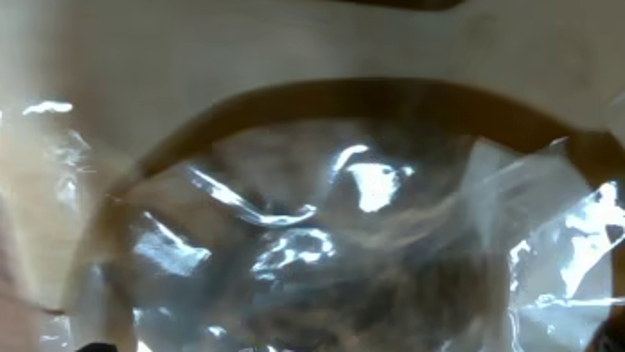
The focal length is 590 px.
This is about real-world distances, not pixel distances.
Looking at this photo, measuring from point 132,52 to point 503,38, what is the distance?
70 millimetres

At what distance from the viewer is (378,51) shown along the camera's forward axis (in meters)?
0.10

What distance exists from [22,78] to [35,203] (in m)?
0.03

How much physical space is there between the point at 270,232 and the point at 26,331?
110mm

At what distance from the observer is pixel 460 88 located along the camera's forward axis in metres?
0.10

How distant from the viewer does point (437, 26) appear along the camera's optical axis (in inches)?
4.04

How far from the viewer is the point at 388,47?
0.10 meters

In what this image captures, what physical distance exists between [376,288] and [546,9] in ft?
0.18

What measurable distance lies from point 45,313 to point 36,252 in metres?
0.02

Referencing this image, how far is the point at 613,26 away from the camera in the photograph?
0.313ft

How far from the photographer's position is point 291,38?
10.7 centimetres

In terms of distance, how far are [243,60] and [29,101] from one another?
5.1cm

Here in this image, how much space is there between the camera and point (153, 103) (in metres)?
0.12

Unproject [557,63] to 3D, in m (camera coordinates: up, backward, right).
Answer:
(0.020, -0.100, 0.043)

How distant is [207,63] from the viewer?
11.1cm

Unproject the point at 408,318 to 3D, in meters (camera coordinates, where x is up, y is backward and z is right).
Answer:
(-0.025, -0.101, 0.017)

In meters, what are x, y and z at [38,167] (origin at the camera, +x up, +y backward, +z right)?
(0.002, -0.134, -0.062)

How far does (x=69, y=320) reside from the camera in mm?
166
